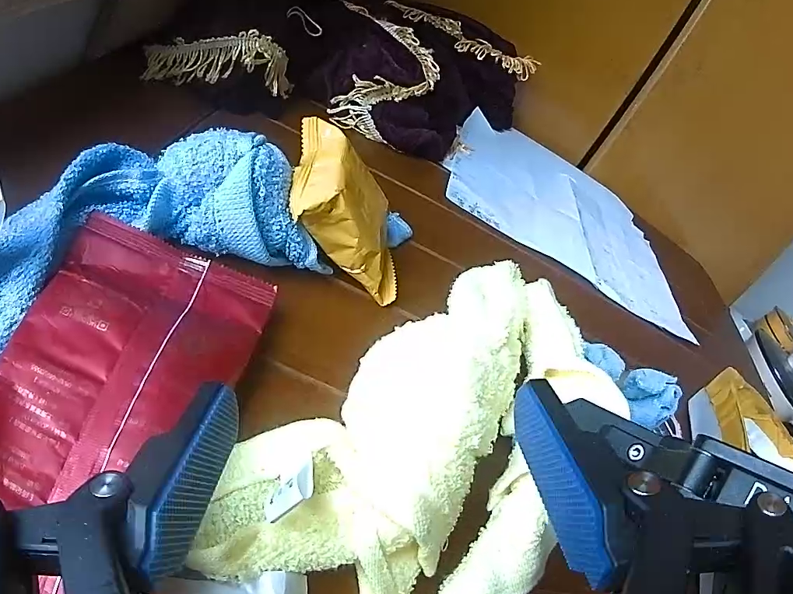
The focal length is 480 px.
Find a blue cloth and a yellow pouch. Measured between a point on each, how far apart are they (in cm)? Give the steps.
Blue cloth: pixel (214, 191), depth ~ 18.8 cm
Yellow pouch: pixel (340, 202), depth ~ 20.3 cm
Gap in the image plane ~ 5.1 cm
Depth gap = 20.3 - 18.8 = 1.5 cm
Distance = sqrt(gap in the image plane**2 + depth gap**2) = sqrt(5.1**2 + 1.5**2) = 5.3 cm
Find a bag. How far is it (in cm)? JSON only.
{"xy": [136, 321], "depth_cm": 14.6}
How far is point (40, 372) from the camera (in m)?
0.116
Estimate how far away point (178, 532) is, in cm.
7.1
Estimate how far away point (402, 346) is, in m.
0.169
